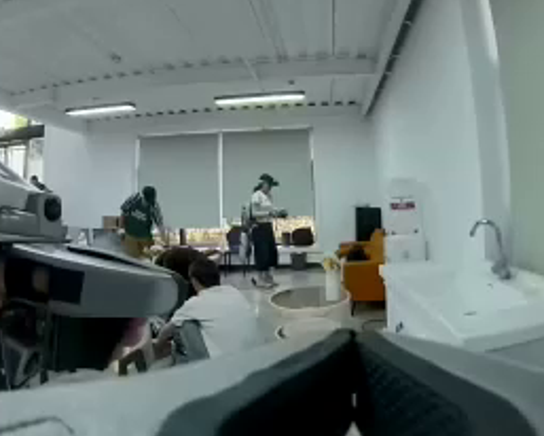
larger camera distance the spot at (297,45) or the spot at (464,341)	the spot at (297,45)
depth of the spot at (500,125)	1.36 m
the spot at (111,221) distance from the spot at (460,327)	6.19 m
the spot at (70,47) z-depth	3.18 m
